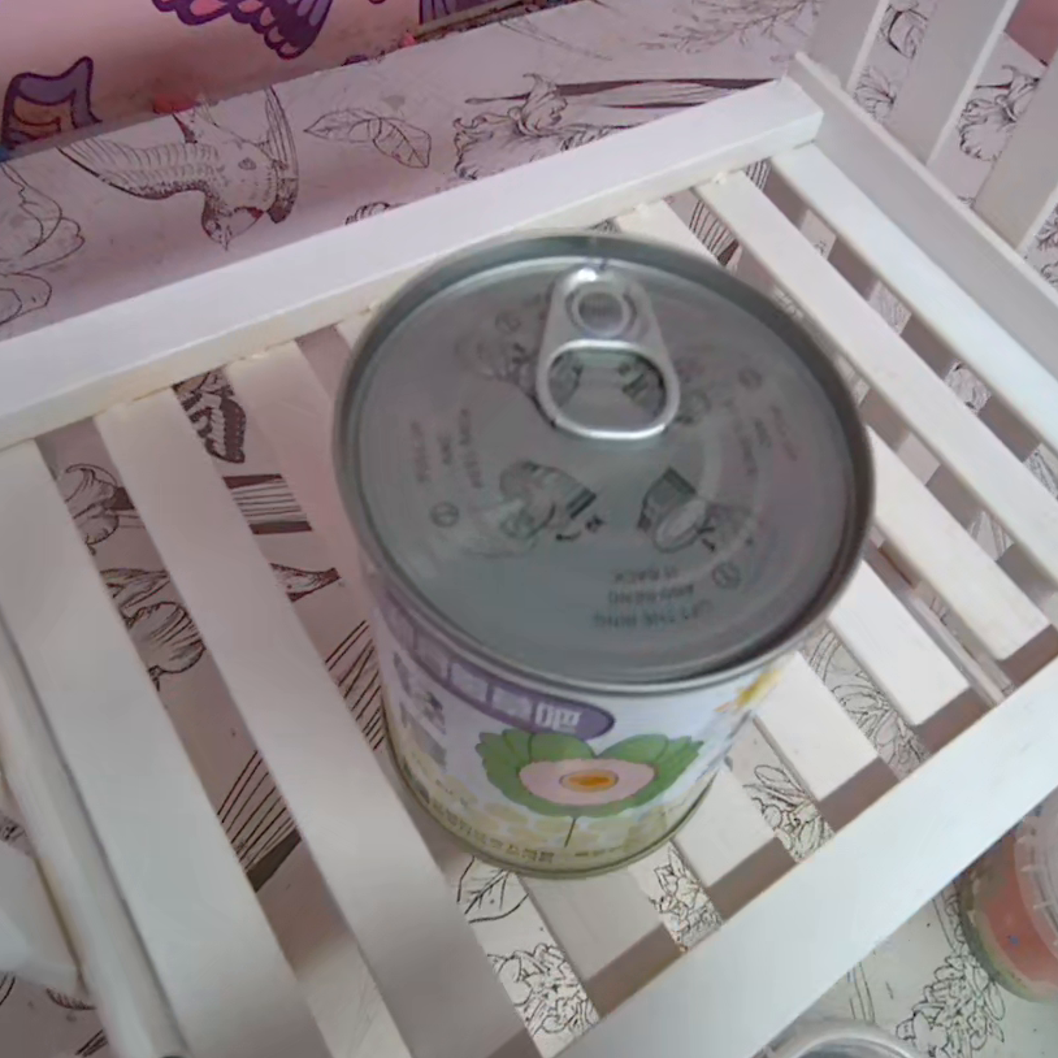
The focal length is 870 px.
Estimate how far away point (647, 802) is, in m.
0.14
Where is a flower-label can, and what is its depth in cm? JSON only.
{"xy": [601, 436], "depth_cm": 12.2}
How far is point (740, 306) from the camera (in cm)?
13.7
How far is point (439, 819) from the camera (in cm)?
16.9
